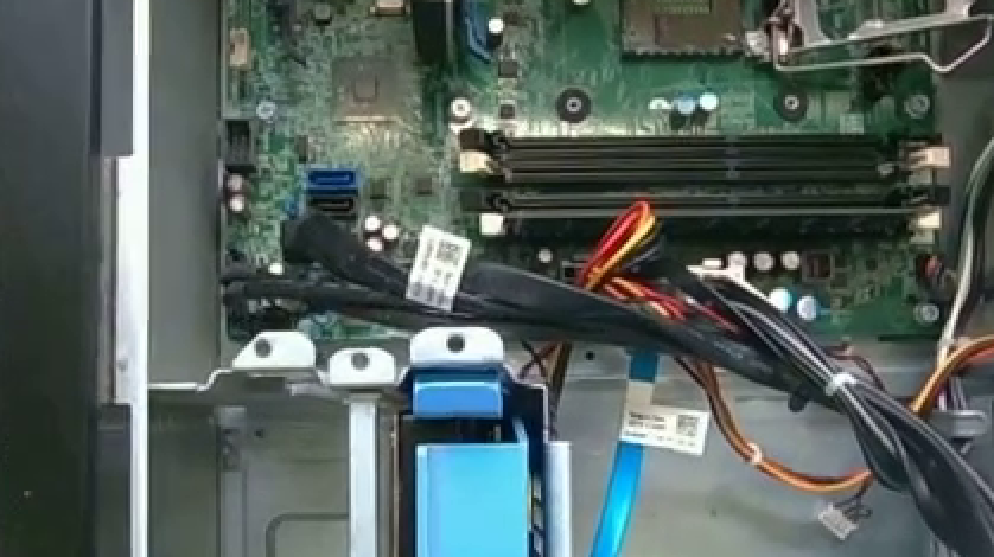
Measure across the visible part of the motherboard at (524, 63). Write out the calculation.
Physical size ≈ 24.1 cm
Edges: (226, 63), (926, 63)
Apparent size = 926 − 226 = 700 px
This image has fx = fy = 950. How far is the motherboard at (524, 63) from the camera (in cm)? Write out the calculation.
Depth = focal length × physical size ÷ apparent size = 950 × 24.1 ÷ 700 = 32.7 cm
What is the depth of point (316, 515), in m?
0.330
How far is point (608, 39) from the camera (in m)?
0.327
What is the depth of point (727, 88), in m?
0.326
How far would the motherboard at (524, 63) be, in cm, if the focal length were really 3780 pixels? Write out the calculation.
Depth = focal length × physical size ÷ apparent size = 3780 × 24.1 ÷ 700 = 130.1 cm
